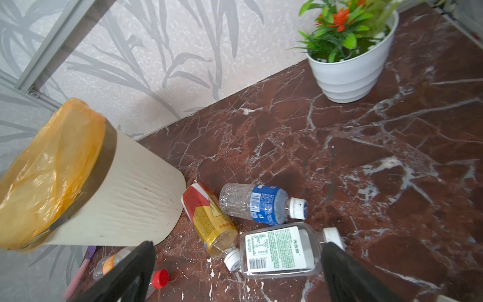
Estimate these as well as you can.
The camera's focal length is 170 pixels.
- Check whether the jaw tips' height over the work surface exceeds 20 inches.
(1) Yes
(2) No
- 2
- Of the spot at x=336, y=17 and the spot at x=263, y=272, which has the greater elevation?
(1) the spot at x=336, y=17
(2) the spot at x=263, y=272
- 1
